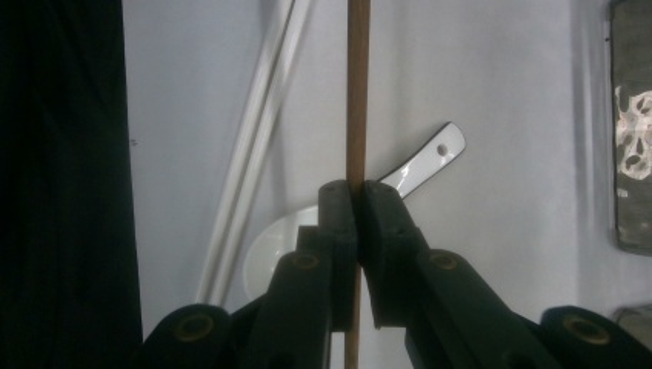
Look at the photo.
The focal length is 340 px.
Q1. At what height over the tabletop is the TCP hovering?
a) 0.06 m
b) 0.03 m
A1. a) 0.06 m

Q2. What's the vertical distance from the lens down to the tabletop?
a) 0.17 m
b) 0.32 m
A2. a) 0.17 m

